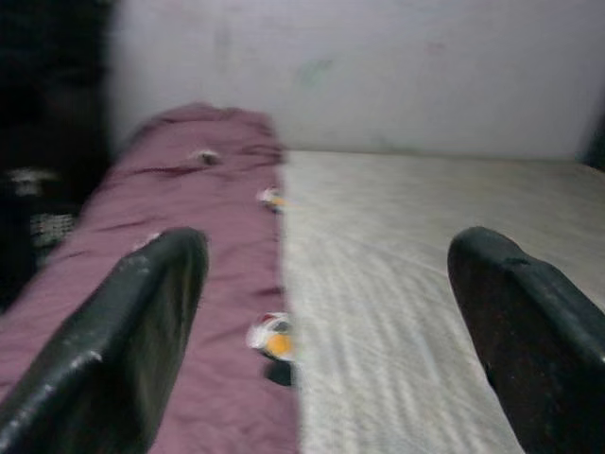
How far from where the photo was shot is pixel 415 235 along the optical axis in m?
0.922

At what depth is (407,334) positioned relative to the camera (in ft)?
2.090

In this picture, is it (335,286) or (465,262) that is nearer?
(465,262)

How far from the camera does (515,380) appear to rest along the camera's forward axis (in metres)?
0.073

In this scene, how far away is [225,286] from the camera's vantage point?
2.216 feet

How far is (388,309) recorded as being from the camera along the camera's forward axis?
0.685 meters

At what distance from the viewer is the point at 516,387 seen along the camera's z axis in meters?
0.073

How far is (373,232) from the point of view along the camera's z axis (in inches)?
36.29

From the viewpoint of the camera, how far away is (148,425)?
0.071m

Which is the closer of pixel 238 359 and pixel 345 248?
pixel 238 359

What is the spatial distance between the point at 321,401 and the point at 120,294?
506 millimetres

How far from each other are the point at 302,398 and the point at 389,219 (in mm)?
570

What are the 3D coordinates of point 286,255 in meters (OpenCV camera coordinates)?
(-0.038, 0.062, 0.812)

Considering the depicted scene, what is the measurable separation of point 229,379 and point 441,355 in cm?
32.9

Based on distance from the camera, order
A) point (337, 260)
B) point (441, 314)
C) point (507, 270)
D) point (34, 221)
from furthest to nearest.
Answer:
point (34, 221), point (337, 260), point (441, 314), point (507, 270)

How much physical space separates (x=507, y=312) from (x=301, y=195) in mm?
1011

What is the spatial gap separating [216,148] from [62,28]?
460 millimetres

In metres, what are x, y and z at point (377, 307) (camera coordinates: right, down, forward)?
(0.130, 0.145, 0.688)

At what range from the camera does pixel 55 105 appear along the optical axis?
3.222 feet

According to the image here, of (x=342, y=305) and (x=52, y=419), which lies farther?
(x=342, y=305)

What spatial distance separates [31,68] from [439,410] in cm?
107.3

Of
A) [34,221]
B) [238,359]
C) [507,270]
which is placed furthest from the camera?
[34,221]

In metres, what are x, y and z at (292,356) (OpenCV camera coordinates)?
(-0.018, 0.190, 0.565)
